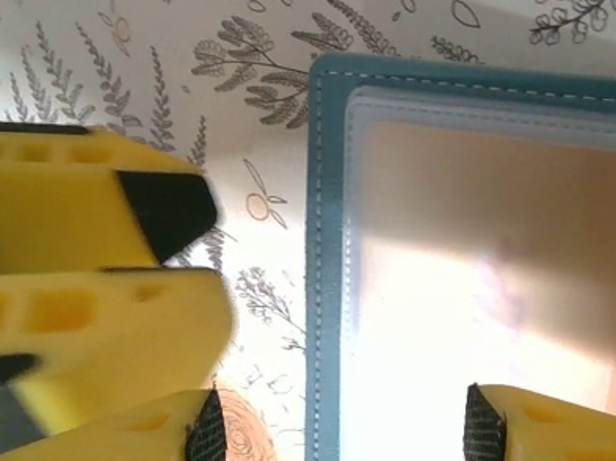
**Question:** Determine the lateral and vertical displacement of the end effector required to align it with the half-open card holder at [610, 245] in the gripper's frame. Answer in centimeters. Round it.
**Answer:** right by 4, up by 2

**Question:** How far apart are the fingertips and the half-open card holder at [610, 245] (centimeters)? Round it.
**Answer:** 5

